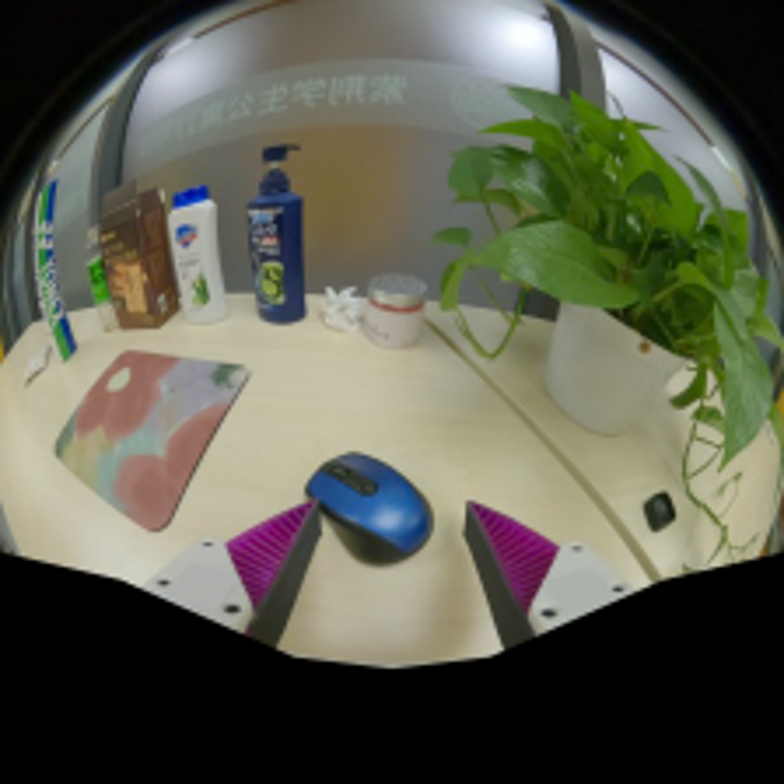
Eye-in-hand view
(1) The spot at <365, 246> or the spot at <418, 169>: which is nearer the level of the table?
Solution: the spot at <365, 246>
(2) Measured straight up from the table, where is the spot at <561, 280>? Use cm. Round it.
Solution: around 17 centimeters
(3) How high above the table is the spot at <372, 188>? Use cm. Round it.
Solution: around 17 centimeters
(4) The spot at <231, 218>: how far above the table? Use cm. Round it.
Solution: around 12 centimeters
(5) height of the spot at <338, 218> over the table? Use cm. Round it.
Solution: around 11 centimeters
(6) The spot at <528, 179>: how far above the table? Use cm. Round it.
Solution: around 22 centimeters
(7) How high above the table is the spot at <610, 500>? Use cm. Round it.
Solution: around 0 centimeters
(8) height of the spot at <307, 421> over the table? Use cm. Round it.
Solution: around 0 centimeters
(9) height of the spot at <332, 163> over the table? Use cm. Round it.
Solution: around 21 centimeters
